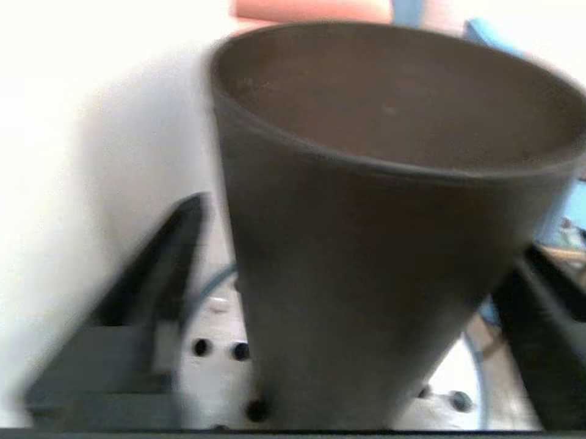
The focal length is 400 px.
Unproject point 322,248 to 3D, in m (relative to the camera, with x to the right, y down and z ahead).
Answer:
(0.006, 0.006, 0.076)

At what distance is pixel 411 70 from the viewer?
12.3 cm

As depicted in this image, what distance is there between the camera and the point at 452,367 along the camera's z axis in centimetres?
16.5

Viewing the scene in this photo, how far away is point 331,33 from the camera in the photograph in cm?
11.9

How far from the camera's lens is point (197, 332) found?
17.1cm

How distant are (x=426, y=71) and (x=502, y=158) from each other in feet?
0.116

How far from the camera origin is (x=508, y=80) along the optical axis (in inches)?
4.24

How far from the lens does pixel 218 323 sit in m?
0.175

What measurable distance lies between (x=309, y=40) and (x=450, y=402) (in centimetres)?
14.3

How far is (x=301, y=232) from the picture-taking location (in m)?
0.076

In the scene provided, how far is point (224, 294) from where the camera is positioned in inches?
7.31

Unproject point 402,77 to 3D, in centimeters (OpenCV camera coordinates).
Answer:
(3.4, -4.5, 12.4)
